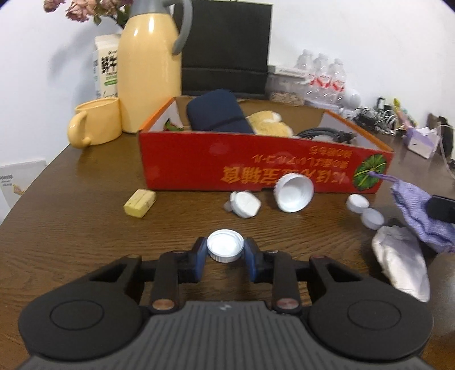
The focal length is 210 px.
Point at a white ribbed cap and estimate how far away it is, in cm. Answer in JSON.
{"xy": [225, 249], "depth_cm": 15.7}
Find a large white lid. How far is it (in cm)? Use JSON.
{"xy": [294, 193], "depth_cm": 22.2}
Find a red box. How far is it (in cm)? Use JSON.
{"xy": [264, 168], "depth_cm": 22.7}
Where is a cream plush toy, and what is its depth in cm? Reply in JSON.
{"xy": [270, 124], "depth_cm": 28.8}
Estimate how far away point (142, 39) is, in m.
0.298
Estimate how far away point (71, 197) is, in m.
0.218
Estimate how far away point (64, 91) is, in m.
0.507
